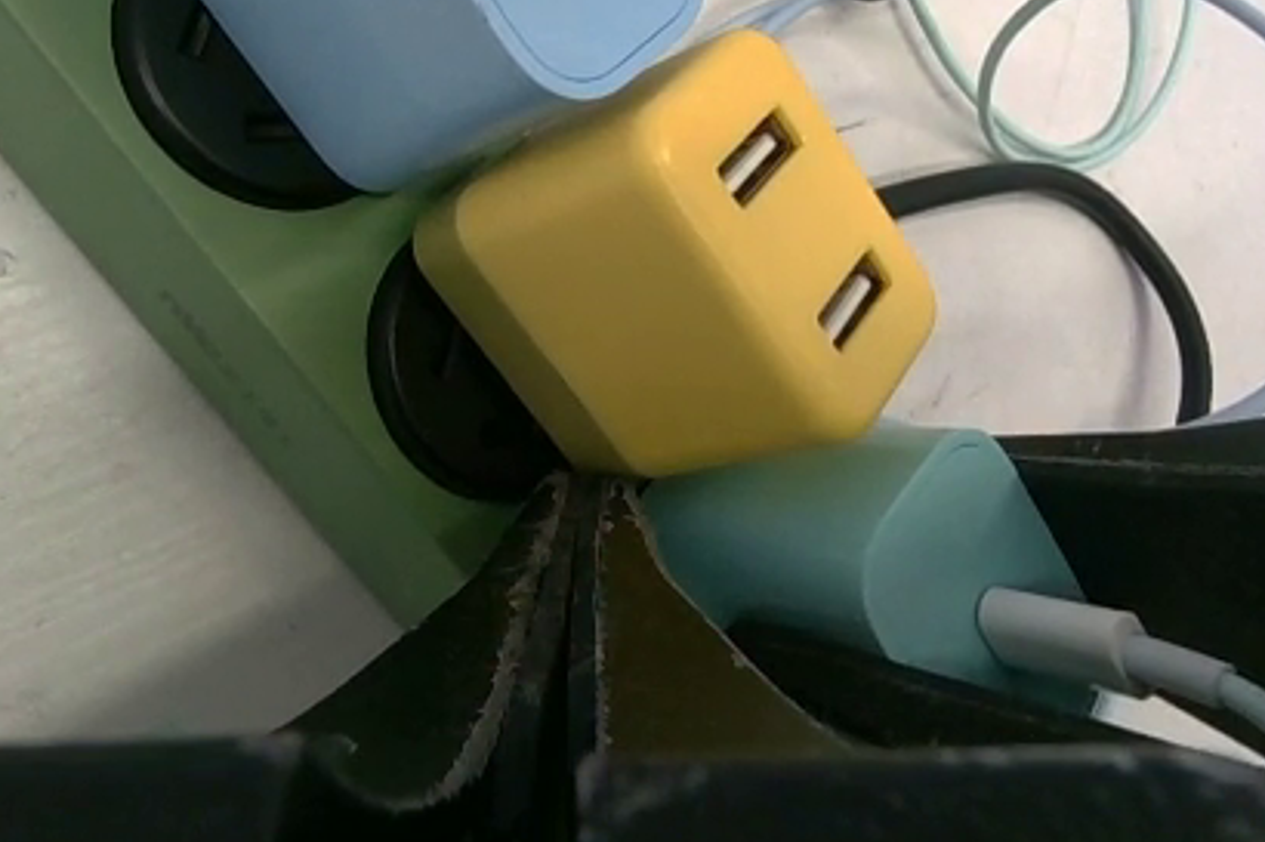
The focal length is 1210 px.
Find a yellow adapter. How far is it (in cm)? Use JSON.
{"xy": [683, 272], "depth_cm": 11.3}
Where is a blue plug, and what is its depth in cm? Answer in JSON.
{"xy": [418, 10], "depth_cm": 10.6}
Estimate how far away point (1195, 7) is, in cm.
33.4
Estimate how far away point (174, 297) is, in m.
0.14
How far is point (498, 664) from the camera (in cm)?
8.8
